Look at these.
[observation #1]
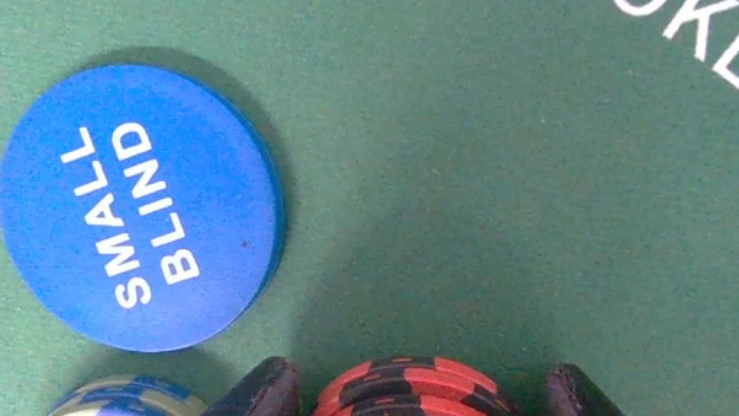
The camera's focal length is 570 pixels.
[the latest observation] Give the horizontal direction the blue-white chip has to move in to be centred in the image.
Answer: Right
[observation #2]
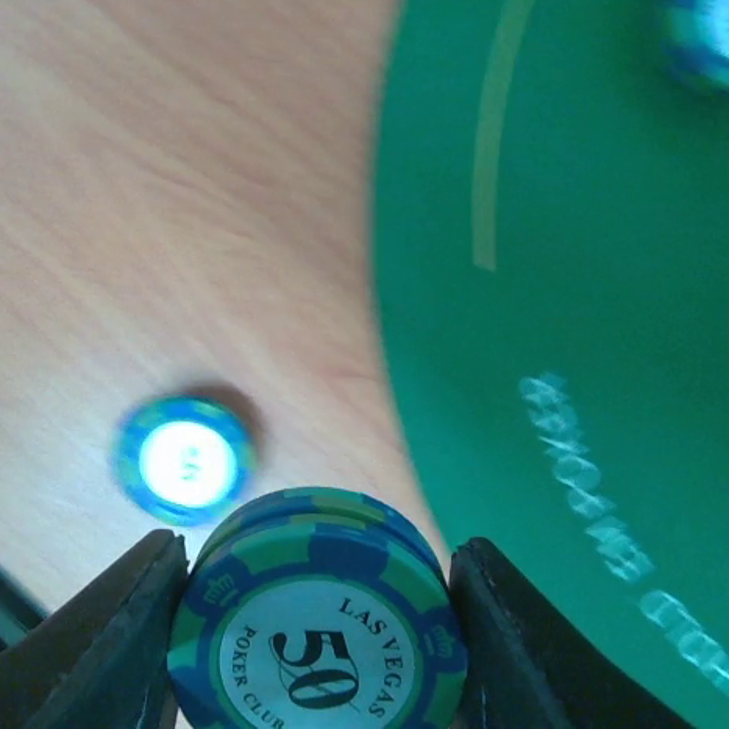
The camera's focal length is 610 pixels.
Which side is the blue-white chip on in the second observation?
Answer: Left
